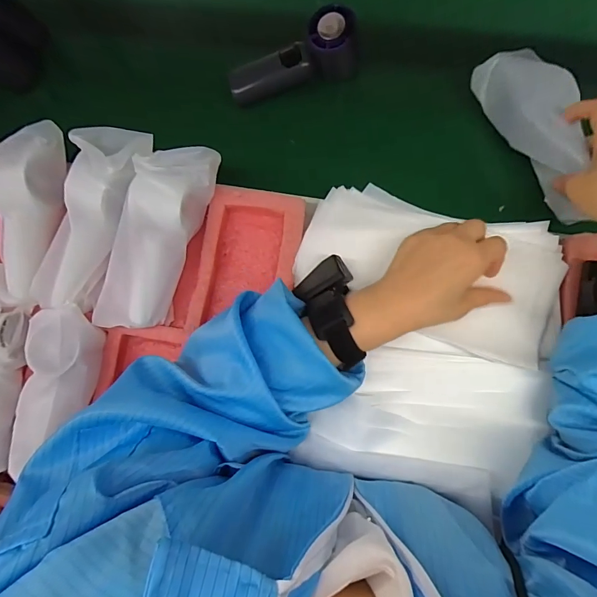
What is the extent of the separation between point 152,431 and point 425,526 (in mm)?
212

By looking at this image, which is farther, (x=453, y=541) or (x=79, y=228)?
(x=79, y=228)

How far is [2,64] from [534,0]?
1552mm

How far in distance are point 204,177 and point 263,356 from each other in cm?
18.5

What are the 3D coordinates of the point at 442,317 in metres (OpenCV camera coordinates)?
(0.122, 0.016, 0.325)

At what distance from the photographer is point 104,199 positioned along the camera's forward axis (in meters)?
0.36

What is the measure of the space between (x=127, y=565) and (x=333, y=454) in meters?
0.22

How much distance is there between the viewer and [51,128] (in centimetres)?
39.5

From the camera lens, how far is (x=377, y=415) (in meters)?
0.35

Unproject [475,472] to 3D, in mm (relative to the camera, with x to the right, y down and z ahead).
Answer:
(161, 159, 349)

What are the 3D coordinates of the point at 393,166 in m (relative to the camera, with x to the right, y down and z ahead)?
(0.121, -0.168, 0.489)

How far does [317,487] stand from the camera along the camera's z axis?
1.012 feet

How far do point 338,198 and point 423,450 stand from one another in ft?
0.87

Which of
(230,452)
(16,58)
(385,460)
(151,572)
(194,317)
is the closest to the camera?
(151,572)

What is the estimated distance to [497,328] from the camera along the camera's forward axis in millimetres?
368

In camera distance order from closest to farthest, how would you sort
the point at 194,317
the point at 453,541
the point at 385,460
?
1. the point at 453,541
2. the point at 385,460
3. the point at 194,317

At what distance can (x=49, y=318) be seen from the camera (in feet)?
1.17

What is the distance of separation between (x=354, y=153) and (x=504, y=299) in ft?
0.83

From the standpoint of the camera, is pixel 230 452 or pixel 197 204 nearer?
pixel 230 452

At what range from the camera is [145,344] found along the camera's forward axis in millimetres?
410

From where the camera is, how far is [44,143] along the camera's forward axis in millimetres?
383

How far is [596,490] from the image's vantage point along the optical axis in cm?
23.8
